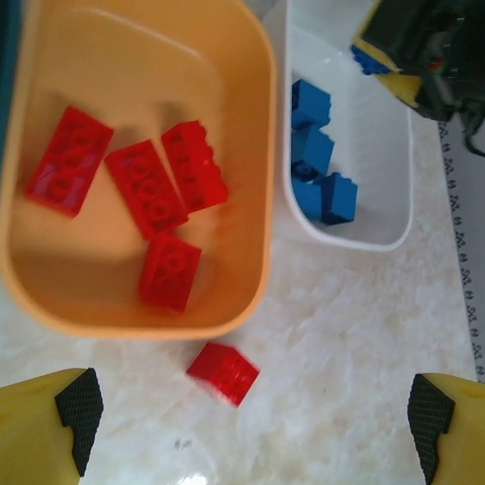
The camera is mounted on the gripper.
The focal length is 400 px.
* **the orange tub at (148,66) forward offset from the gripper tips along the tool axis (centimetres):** 27
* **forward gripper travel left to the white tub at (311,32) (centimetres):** 40
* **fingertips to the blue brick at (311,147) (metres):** 0.30
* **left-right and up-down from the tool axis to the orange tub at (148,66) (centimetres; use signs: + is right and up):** [-8, 6]
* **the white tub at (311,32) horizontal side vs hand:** right
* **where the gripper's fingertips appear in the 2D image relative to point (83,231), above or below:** below
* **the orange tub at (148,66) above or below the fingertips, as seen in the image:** above
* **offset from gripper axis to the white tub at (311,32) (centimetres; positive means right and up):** [6, 9]
